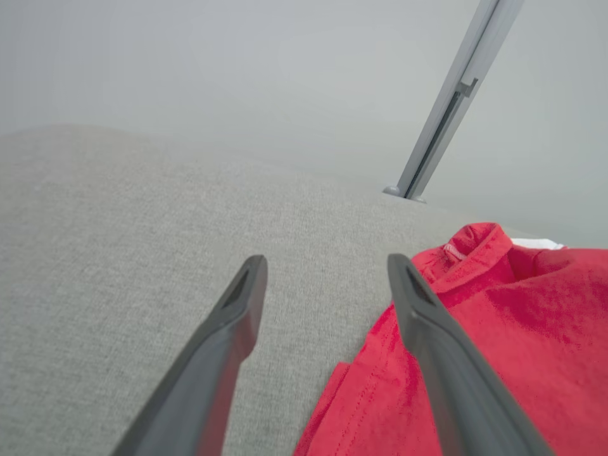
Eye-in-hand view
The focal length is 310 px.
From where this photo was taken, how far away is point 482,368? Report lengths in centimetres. 6.0 centimetres
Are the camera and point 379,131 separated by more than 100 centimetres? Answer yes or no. No
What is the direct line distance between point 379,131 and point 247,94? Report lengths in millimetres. 284 millimetres
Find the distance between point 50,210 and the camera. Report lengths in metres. 0.247 metres
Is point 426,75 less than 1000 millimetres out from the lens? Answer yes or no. Yes
